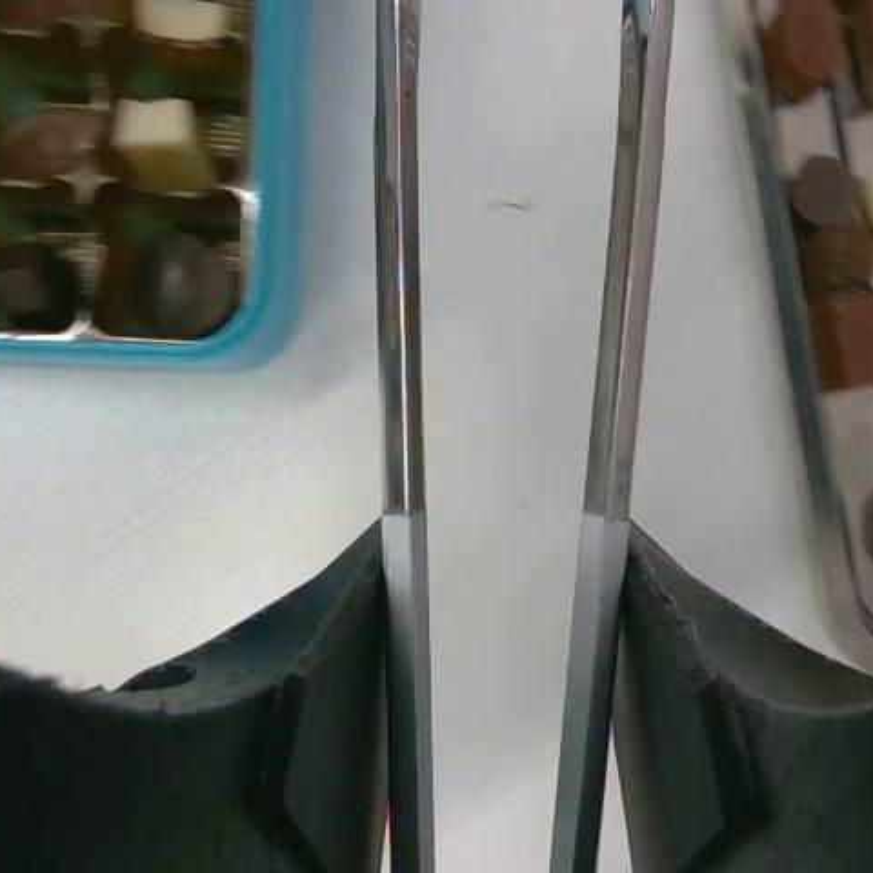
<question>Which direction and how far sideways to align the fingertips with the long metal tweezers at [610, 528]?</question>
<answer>1.6 centimeters to the right</answer>
